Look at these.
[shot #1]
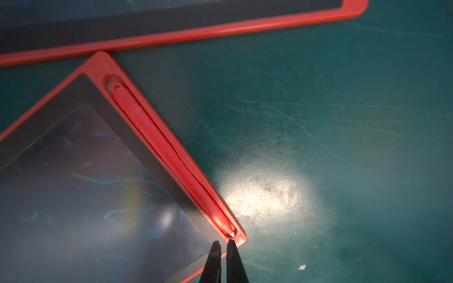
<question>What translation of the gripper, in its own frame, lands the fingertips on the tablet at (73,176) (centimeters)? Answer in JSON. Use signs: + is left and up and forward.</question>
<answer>{"left_cm": 8.9, "up_cm": 3.5, "forward_cm": 1.5}</answer>
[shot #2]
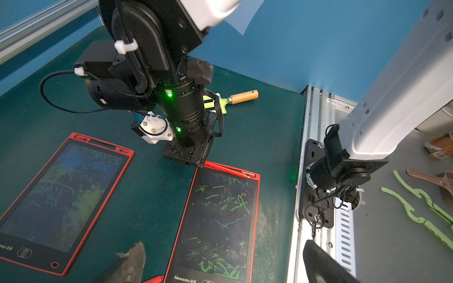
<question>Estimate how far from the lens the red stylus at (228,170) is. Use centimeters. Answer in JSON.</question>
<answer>{"answer_cm": 35.3}</answer>
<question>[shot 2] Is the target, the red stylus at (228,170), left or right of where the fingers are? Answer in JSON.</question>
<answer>{"answer": "right"}</answer>
